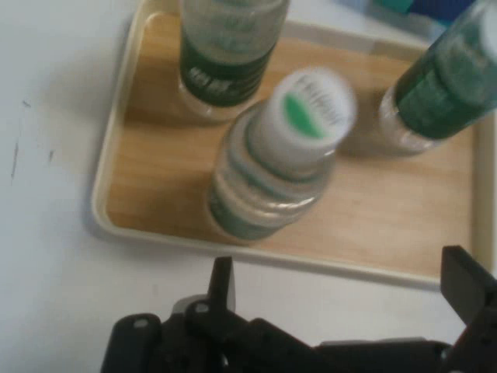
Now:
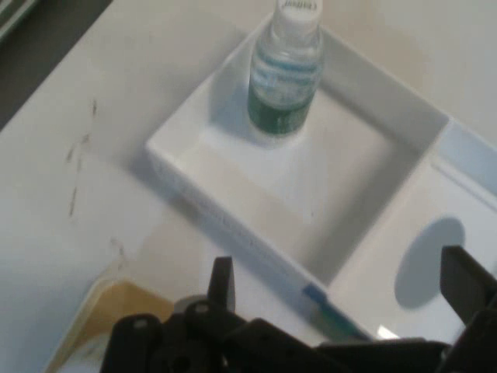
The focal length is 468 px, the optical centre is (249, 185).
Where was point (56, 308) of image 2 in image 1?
[99, 59]
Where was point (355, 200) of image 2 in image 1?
out of view
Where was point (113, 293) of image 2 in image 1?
[158, 30]
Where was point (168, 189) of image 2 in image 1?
out of view
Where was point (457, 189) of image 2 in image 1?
out of view
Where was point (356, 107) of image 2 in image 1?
out of view
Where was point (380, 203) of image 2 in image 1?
out of view
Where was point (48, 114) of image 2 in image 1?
out of view
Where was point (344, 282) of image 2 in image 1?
out of view
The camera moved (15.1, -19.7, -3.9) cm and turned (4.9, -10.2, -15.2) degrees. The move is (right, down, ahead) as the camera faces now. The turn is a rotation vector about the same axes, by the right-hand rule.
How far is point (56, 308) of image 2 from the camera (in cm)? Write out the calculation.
In image 1: (99, 59)
Lens distortion: small
Corrected for the turn = (99, 59) rotated by (-4.9, 10.2, 15.2) degrees = (219, 82)
Shift in y = 82 - 308 = -226 px
Pixels from centre = 82 - 185 = -103 px
Depth = (focal length × move down - pixels from centre × move ahead) / shift = (468 × (-19.7) - (-103) × (-3.9)) / (-226) = (-9219.6 - 401.7) / (-226) = -9621.3 / (-226) = 42.6 cm
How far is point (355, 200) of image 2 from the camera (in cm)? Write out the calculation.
In image 1: out of view, so can't triangulate
Depth ≈ 47.8 cm
